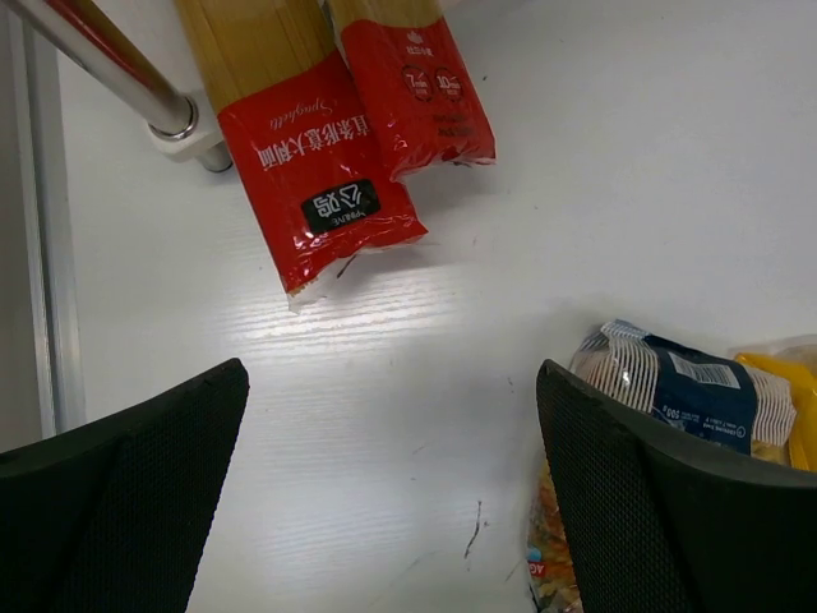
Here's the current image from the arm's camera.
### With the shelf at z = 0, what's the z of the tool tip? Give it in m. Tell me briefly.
I'd estimate 0.21 m.

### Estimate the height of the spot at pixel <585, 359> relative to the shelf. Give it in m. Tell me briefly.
It's 0.04 m up.

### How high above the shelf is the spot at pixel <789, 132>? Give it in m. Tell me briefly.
Its height is 0.00 m.

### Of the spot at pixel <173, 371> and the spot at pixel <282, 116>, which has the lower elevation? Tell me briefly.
It's the spot at pixel <173, 371>.

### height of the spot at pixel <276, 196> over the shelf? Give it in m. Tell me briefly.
It's 0.09 m up.

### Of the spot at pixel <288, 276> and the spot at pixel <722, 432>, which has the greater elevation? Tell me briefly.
It's the spot at pixel <288, 276>.

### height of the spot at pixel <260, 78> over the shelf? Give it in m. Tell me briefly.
It's 0.10 m up.

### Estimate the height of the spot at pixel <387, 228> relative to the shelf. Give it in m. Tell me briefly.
It's 0.09 m up.

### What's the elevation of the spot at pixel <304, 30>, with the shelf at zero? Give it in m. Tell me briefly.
Its height is 0.09 m.

